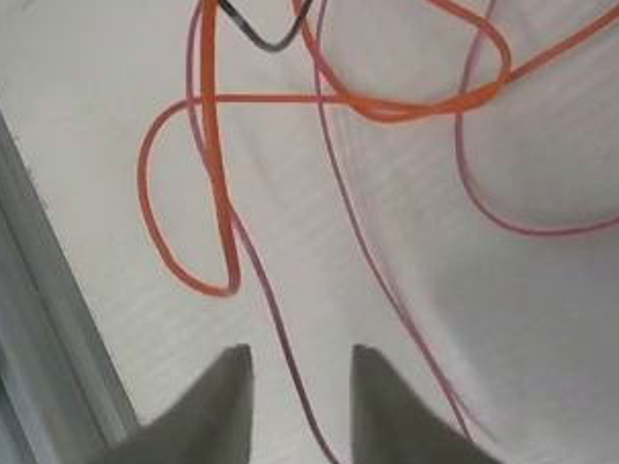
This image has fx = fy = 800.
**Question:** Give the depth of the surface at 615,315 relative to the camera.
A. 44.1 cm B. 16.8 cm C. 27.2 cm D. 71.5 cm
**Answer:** B.

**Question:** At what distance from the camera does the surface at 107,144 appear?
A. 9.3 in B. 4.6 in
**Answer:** A.

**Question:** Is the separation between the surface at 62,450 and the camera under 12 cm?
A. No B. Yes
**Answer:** A.

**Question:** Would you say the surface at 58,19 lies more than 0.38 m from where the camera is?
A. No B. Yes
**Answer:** A.

